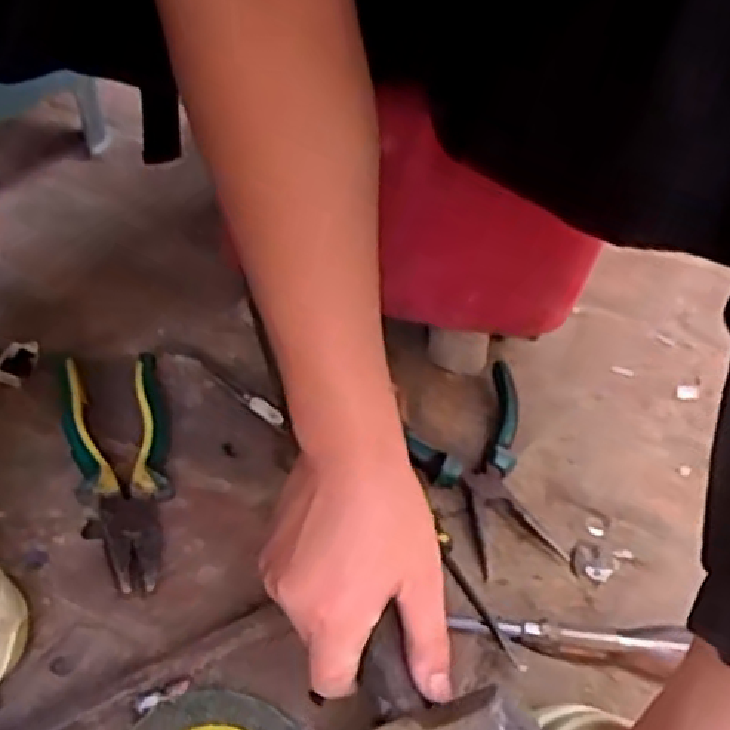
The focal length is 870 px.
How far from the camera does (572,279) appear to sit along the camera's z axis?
61.8 cm

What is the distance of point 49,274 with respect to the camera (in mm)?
681

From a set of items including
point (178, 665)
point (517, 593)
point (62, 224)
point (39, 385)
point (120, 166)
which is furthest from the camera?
point (120, 166)

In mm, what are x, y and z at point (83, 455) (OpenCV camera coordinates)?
(-173, 55, 521)

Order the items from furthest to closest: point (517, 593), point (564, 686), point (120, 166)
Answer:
point (120, 166), point (517, 593), point (564, 686)

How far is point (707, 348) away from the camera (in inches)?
29.68

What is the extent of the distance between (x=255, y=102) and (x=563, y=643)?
345 millimetres

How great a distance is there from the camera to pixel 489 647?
0.502 meters

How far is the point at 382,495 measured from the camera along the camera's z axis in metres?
0.405

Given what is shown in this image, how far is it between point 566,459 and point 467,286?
14.4 centimetres

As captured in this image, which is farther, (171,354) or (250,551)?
(171,354)

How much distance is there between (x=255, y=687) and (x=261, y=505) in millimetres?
128

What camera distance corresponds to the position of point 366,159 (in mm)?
385

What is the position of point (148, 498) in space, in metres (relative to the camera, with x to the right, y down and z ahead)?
(-0.134, 0.082, 0.525)

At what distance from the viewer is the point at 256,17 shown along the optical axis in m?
0.332

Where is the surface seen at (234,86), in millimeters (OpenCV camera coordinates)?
(-50, -104, 344)

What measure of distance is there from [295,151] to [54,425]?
0.313m

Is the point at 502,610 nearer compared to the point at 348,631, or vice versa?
the point at 348,631

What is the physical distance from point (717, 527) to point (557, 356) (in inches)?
16.29

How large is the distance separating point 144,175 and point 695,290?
1.643 feet

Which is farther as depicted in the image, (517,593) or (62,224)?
(62,224)

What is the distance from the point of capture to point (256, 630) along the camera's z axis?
468 mm

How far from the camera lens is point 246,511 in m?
0.544
